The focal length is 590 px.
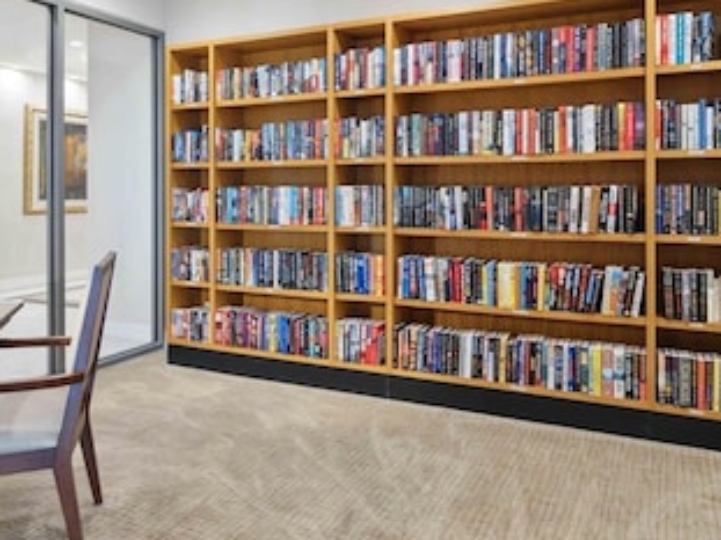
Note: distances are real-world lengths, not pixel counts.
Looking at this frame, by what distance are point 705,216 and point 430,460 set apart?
174 cm

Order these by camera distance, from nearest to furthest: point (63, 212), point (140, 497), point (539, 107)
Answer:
point (140, 497)
point (539, 107)
point (63, 212)

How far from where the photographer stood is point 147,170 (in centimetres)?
455

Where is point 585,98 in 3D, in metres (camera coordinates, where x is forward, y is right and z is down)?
(3.11, 1.24, -0.96)

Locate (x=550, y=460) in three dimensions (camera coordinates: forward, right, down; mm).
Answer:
(2868, 883, 846)

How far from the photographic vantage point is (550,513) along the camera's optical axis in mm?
2429

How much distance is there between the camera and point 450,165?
11.6 ft

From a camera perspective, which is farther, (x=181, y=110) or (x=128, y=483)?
(x=181, y=110)

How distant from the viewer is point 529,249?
343cm

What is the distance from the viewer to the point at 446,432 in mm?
3200

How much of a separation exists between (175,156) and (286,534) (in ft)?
9.23

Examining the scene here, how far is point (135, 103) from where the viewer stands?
14.7 feet

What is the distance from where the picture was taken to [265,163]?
12.8 feet

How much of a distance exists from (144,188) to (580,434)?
3.45 metres

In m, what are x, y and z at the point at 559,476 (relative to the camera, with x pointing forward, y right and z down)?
(2.71, 0.87, 0.87)

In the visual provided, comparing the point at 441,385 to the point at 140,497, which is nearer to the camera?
the point at 140,497

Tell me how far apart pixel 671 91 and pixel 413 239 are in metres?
1.69

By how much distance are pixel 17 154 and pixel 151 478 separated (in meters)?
2.35

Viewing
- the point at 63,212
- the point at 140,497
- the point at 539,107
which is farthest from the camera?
the point at 63,212

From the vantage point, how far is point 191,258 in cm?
427

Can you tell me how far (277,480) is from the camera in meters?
2.72

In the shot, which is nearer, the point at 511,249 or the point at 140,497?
the point at 140,497

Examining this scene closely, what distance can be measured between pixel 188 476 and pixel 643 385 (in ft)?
7.12
